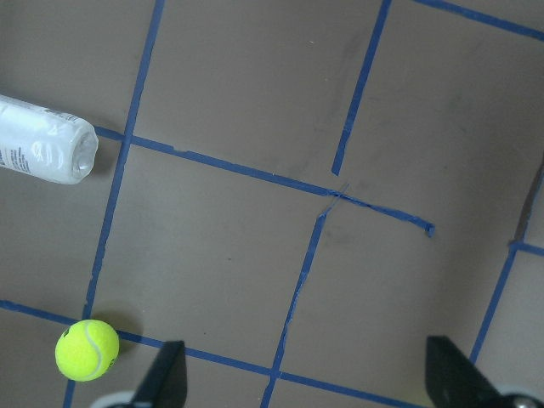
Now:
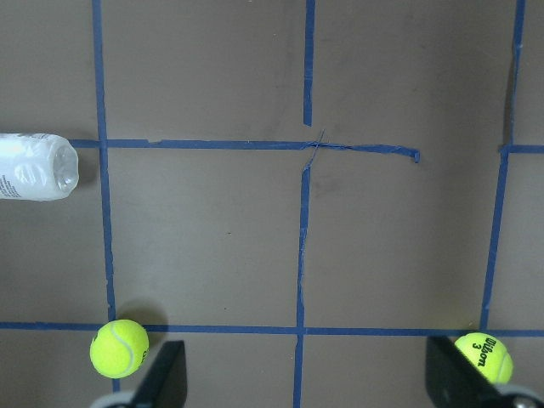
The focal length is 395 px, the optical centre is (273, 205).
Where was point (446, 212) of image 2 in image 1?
[445, 291]
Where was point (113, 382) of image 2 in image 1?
[68, 384]
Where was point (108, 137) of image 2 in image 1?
[134, 133]
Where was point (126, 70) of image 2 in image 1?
[171, 73]
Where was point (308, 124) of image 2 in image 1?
[336, 173]
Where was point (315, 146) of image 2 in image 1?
[337, 196]
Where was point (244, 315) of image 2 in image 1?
[222, 345]
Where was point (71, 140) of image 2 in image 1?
[96, 127]
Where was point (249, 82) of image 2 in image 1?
[289, 118]
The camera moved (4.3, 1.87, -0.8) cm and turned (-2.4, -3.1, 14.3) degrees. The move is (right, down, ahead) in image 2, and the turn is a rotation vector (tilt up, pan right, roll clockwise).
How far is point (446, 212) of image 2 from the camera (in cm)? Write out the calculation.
In image 1: (445, 291)
Lens distortion: small
Without the rotation = (445, 291) rotated by (2.4, 3.1, -14.3) degrees = (484, 227)
Shift in x = 484 − 446 = 38 px
Pixels from centre = 484 − 273 = 211 px
Depth = (focal length × move right − pixels from centre × move ahead) ÷ shift = (395 × 4.3 − 211 × (-0.8)) ÷ 38 = (1698.5 − (-168.8)) ÷ 38 = 1867.3 ÷ 38 = 49.1 cm
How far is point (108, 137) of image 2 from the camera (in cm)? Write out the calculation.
In image 1: (134, 133)
Lens distortion: small
Without the rotation = (134, 133) rotated by (2.4, 3.1, -14.3) degrees = (141, 151)
Shift in x = 141 − 108 = 33 px
Pixels from centre = 141 − 273 = -132 px
Depth = (focal length × move right − pixels from centre × move ahead) ÷ shift = (395 × 4.3 − (-132) × (-0.8)) ÷ 33 = (1698.5 − 105.6) ÷ 33 = 1592.9 ÷ 33 = 48.3 cm
